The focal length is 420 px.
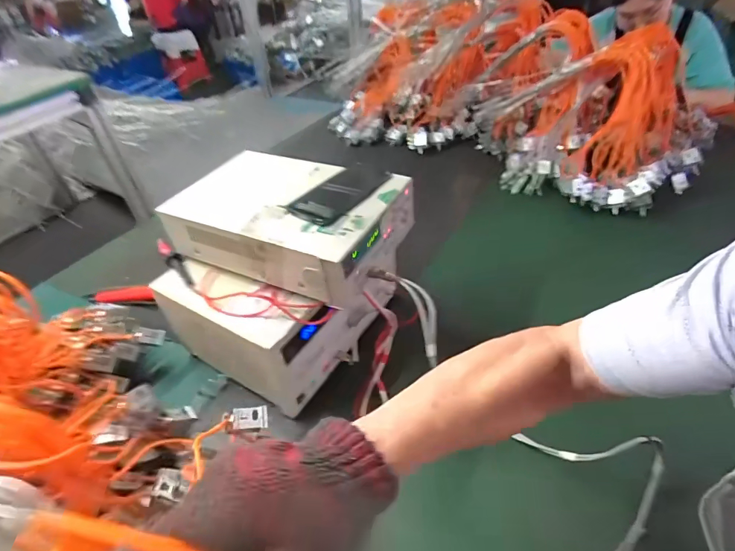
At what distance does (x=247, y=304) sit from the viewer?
1.892 ft

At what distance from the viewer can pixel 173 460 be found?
21.63 inches

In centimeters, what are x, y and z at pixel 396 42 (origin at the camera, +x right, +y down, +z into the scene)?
(8.9, -71.9, 128.3)

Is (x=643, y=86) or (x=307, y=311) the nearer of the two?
(x=307, y=311)

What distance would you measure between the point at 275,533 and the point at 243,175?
59.7cm

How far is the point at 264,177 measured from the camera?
0.693 meters

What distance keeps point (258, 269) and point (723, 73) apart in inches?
70.15

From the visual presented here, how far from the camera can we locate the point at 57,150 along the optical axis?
1.421 metres

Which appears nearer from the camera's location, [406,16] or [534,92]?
[534,92]

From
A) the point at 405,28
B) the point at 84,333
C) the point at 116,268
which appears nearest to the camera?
the point at 84,333

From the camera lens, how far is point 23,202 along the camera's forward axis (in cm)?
121.7

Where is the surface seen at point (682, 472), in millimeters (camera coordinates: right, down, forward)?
(433, 270, 572)

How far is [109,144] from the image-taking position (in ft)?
3.028

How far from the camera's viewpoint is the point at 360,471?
0.814ft

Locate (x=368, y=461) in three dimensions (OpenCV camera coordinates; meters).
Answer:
(0.001, 0.112, 0.251)

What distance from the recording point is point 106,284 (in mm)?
875

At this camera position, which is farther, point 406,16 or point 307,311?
point 406,16

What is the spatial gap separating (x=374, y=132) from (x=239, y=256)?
774mm

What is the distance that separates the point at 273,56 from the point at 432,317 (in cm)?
167.0

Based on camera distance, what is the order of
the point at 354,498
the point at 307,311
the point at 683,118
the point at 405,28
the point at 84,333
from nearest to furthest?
the point at 354,498, the point at 307,311, the point at 84,333, the point at 683,118, the point at 405,28

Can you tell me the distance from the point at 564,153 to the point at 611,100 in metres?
0.334

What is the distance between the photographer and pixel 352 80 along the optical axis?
137.7 centimetres

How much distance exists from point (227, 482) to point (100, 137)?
3.104ft
